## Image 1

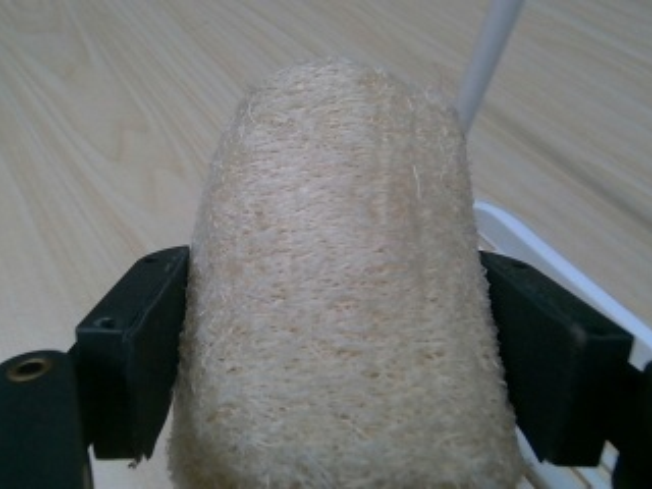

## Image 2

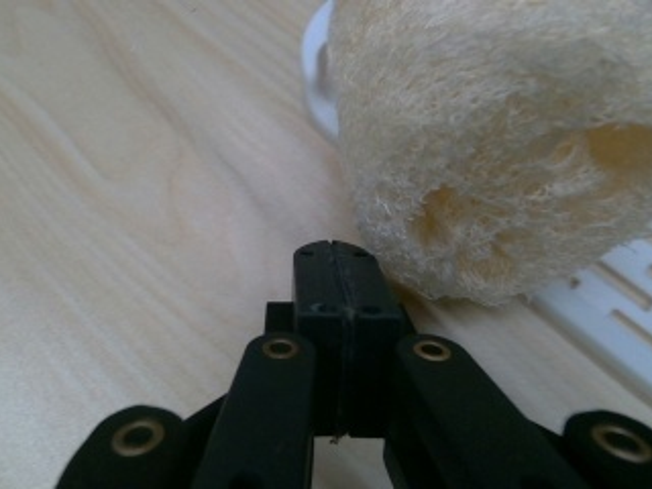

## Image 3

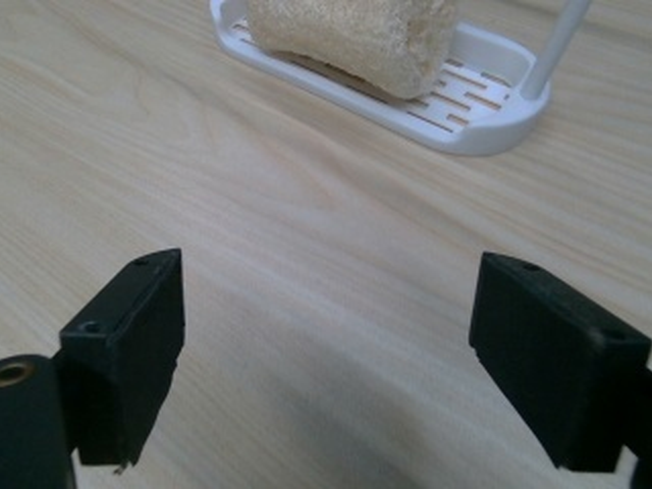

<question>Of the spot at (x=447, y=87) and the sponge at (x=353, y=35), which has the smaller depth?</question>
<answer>The sponge at (x=353, y=35), it seems.</answer>
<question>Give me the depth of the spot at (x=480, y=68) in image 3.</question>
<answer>Somewhere near 8.5 in.</answer>
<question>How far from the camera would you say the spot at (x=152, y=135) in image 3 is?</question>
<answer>It's about 7.4 in away.</answer>
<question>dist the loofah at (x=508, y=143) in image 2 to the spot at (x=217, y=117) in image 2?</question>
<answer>Around 3.8 in, point to point.</answer>
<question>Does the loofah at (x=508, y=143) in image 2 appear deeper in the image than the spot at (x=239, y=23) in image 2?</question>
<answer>No</answer>
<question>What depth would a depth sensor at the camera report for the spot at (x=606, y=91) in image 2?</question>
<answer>Somewhere near 2.8 in.</answer>
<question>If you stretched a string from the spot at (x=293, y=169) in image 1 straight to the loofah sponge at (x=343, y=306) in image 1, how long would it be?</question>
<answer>~0.9 in</answer>
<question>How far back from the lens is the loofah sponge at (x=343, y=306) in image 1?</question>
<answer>The depth is 2.4 in.</answer>
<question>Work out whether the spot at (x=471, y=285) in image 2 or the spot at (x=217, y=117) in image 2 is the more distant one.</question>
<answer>The spot at (x=217, y=117) in image 2 is deeper.</answer>
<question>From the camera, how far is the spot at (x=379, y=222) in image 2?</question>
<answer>3.8 in, roughly.</answer>
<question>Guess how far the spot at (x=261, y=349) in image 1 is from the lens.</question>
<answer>Looks like 2.4 in.</answer>
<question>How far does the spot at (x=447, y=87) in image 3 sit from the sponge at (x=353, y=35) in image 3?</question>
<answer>Looks like 2.4 in.</answer>
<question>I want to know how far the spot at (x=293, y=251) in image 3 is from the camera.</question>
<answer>I'd say 6.3 in.</answer>
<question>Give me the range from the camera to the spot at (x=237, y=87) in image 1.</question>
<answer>10.0 in or so.</answer>
